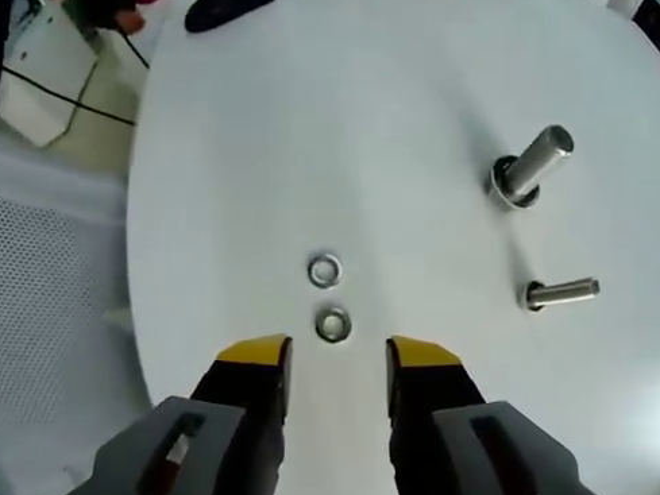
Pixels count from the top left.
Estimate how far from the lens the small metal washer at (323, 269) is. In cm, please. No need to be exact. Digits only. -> 15
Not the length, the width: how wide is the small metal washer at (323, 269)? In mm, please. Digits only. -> 18
